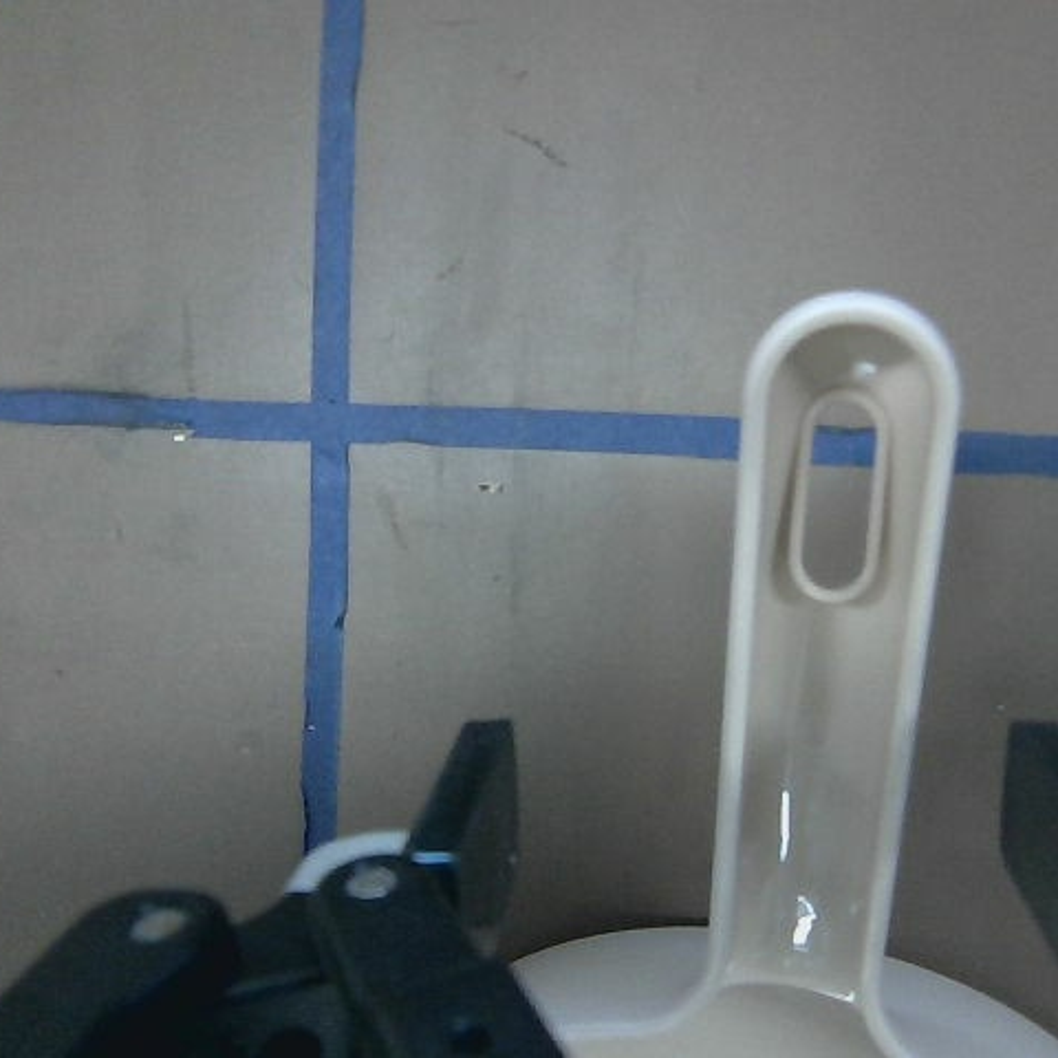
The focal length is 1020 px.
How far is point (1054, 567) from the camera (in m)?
0.23
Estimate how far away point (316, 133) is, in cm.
25.7
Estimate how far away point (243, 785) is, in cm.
25.7
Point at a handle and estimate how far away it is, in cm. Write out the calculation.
Location: (821, 655)
Edge pixels: (803, 985), (861, 293)
Size in pixels = √((861 - 803)² + (985 - 293)²) = 694 px
Real size ≈ 16.0 cm
Distance from the camera = focal length · real size / size in pixels = 1020 · 16.0 / 694 = 23.5 cm
